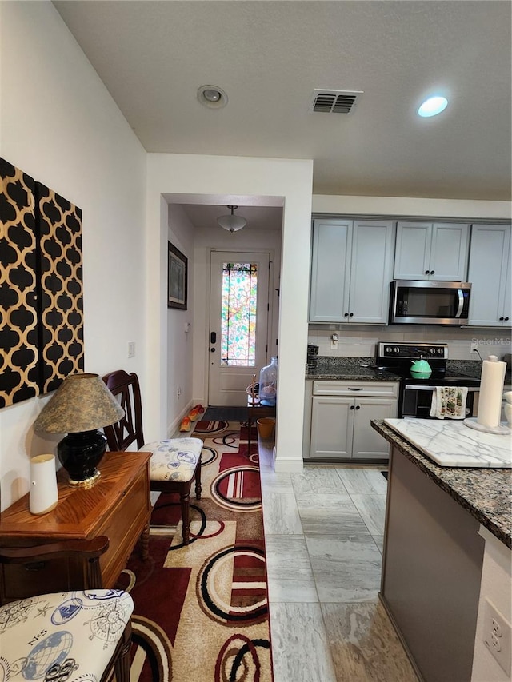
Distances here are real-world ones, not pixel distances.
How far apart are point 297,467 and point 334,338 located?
1424mm

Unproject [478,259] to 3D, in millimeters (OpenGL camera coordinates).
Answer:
(2262, 829, -2980)

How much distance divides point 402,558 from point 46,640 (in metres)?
1.29

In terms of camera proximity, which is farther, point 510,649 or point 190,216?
point 190,216

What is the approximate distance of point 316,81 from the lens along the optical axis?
1584mm

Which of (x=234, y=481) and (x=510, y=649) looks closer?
(x=510, y=649)

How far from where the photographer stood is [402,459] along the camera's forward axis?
1292mm

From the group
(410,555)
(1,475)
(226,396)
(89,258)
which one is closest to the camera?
(1,475)

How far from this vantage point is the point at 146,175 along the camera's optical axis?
2.33 metres

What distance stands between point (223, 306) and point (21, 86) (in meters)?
3.34

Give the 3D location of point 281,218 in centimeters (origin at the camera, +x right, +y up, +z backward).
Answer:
(32, 158, -378)

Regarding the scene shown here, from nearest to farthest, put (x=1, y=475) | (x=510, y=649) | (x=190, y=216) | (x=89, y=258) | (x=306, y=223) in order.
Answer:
(x=510, y=649)
(x=1, y=475)
(x=89, y=258)
(x=306, y=223)
(x=190, y=216)

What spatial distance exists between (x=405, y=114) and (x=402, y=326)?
204 cm

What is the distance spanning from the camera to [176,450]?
6.30ft

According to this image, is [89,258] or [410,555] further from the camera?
[89,258]

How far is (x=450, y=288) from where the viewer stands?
294cm

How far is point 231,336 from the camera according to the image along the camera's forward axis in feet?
14.5

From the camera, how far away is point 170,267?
3104mm

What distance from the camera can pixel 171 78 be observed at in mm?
1595

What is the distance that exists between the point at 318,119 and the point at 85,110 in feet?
4.42

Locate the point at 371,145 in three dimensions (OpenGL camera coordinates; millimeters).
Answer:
(847, 1430, -2150)

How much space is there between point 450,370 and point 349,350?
3.57ft

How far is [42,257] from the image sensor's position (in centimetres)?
115
